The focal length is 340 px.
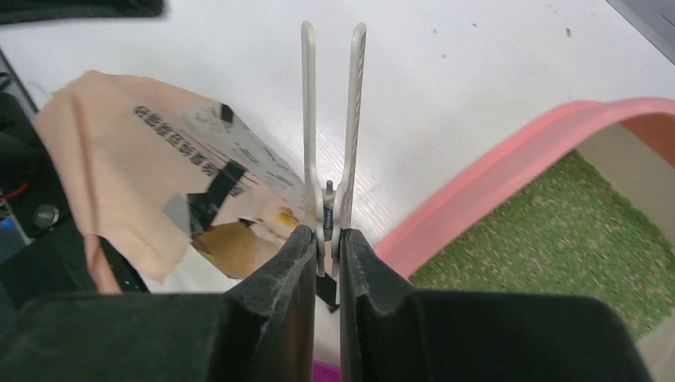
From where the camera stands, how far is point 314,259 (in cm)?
11.8

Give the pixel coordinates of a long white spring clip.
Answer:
[310, 119]

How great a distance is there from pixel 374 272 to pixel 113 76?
31.5cm

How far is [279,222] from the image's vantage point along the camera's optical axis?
26.1cm

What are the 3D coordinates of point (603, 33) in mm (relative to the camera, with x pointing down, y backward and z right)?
(-204, -444, 352)

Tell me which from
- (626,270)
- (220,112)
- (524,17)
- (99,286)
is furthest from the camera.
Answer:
(524,17)

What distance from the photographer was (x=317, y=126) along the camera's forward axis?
1.443ft

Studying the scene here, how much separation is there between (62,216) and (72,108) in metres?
0.226

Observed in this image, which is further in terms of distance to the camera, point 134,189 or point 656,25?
point 656,25

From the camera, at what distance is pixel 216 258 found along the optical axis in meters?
0.334

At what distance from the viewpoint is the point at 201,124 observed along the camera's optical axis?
330 mm

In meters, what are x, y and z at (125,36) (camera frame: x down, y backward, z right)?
(-0.213, -0.472, -0.291)

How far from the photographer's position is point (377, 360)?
56mm

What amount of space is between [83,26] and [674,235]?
783 mm

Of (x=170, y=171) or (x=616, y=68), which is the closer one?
(x=170, y=171)

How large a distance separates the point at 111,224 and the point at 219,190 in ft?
0.277

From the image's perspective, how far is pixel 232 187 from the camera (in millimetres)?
268

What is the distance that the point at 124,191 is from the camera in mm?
267
